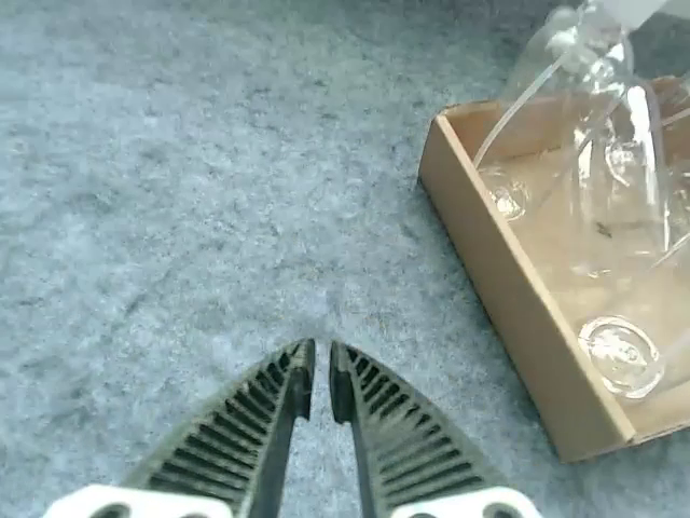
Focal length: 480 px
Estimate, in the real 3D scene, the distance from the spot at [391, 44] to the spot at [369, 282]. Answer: 17.8 centimetres
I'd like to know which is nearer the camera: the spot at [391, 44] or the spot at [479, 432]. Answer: the spot at [479, 432]
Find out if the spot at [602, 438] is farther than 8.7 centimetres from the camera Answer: yes
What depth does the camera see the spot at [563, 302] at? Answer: 22.5 centimetres
